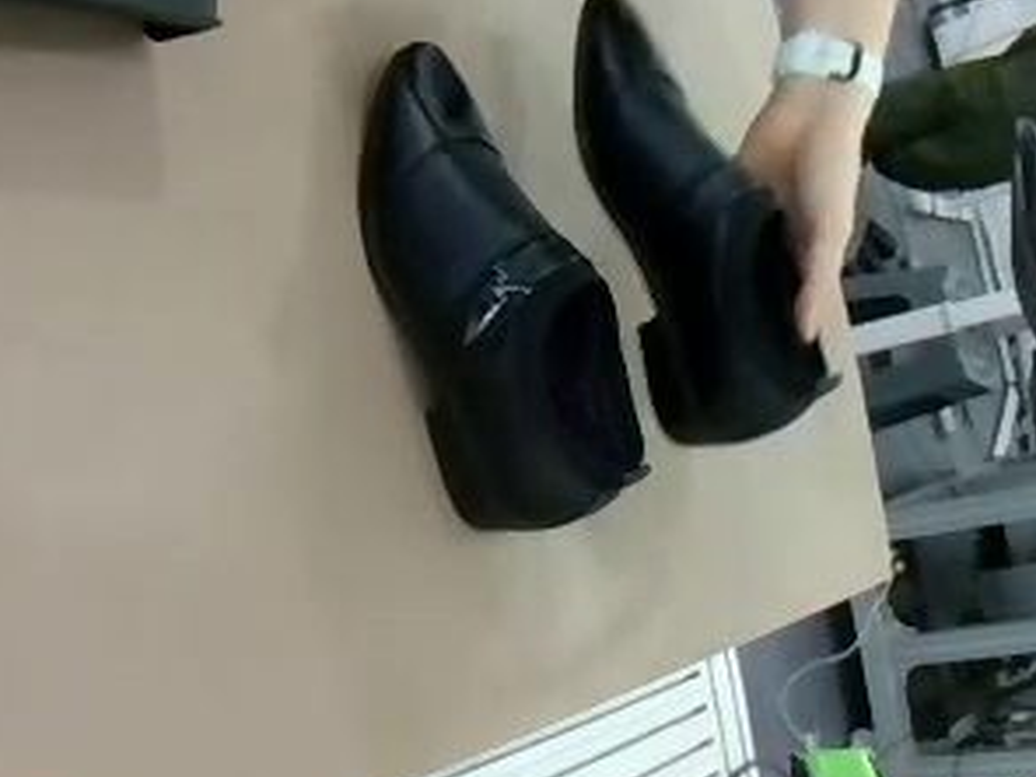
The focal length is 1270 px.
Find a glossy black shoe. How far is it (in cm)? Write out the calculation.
Position in the image: (505, 313)
Opposite edges: (409, 46), (572, 520)
Apparent size = √((572 − 409)² + (520 − 46)²) = 501 px
Real size ≈ 26.9 cm
Distance = focal length × real size ÷ apparent size = 1270 × 26.9 ÷ 501 = 68.2 cm
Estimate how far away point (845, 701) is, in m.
2.82
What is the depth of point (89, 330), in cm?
53.6
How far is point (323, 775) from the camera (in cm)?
59.0
